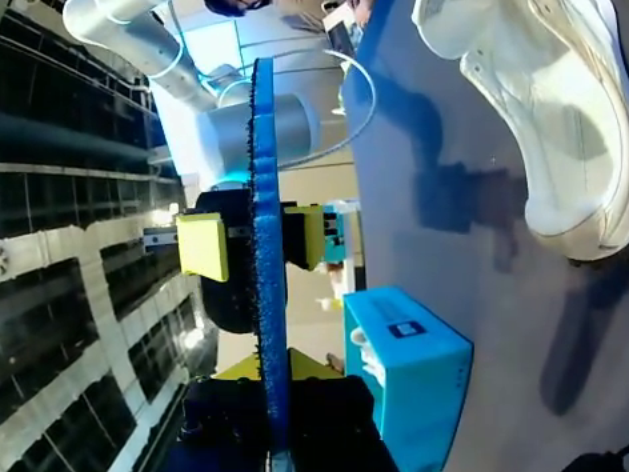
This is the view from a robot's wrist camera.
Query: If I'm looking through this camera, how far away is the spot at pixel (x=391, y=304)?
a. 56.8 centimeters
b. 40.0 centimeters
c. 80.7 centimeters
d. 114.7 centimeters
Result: a
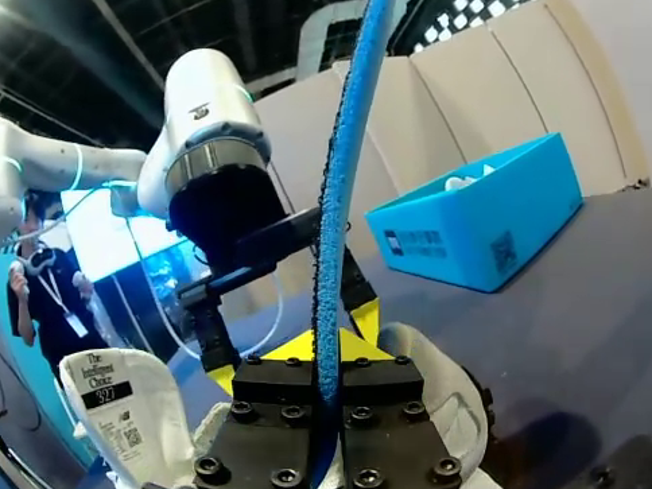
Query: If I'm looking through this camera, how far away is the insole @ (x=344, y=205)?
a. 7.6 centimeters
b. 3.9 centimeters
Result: a
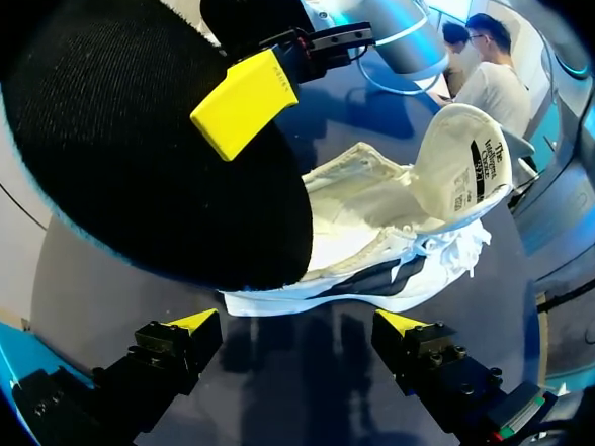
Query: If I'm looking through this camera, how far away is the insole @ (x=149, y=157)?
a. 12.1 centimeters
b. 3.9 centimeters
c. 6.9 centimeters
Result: b
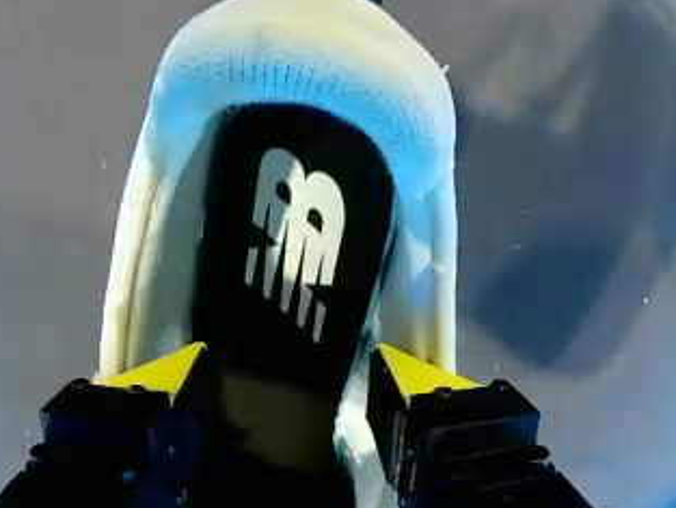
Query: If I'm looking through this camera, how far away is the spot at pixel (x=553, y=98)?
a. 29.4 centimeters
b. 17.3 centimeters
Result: b
